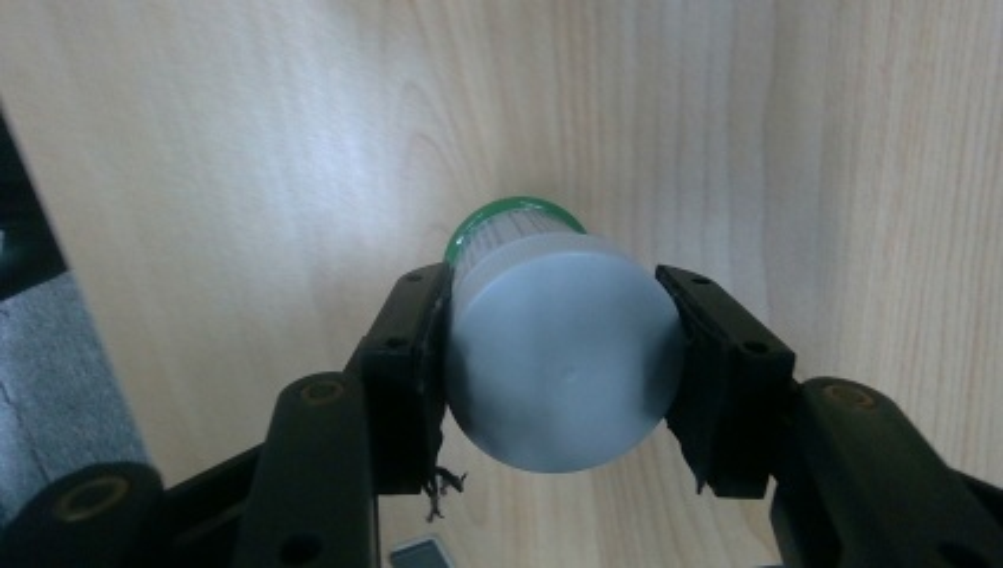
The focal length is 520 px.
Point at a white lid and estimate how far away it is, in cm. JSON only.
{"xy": [566, 332], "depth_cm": 8.0}
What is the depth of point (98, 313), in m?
0.179
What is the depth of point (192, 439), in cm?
19.5
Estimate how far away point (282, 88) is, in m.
0.158
